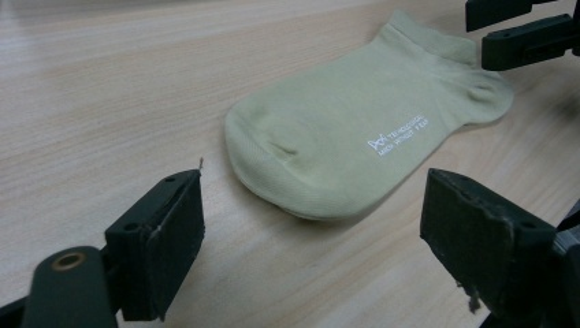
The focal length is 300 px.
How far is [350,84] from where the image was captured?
0.580 feet

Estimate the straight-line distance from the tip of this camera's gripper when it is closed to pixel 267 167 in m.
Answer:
0.03

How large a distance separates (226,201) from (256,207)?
0.49 inches

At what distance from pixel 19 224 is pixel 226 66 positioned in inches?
4.24

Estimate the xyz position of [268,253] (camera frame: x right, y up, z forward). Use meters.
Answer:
(-0.008, -0.034, 0.114)

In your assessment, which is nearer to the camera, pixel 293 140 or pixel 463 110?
pixel 293 140

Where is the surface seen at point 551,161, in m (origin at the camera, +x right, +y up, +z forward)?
(0.174, 0.002, 0.196)

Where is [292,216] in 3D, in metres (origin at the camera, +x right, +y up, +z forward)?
(0.001, -0.022, 0.125)

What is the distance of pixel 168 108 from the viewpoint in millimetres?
133

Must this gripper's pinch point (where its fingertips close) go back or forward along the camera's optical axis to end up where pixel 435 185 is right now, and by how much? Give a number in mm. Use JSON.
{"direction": "back", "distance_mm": 26}

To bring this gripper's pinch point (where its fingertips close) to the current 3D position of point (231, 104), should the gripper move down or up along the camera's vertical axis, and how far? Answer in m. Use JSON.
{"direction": "up", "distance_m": 0.037}

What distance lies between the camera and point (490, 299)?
0.219ft

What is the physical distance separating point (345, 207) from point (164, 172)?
0.255 feet

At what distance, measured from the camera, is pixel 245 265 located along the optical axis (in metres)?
0.11

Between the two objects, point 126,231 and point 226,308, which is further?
point 226,308

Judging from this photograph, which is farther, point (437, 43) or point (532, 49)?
point (437, 43)

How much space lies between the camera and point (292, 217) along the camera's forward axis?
12.4 centimetres

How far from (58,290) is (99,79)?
10.9 cm

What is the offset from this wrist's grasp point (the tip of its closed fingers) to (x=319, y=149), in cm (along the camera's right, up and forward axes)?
(0.5, 1.5, 3.3)

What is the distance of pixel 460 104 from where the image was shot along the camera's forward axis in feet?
0.65

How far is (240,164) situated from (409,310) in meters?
0.09

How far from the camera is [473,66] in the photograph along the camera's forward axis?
8.88 inches

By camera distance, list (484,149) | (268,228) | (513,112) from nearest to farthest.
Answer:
1. (268,228)
2. (484,149)
3. (513,112)

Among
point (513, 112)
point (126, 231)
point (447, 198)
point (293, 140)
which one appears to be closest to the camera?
point (126, 231)

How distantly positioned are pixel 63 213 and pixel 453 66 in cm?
24.8

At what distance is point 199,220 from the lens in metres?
0.09

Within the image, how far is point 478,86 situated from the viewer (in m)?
0.21
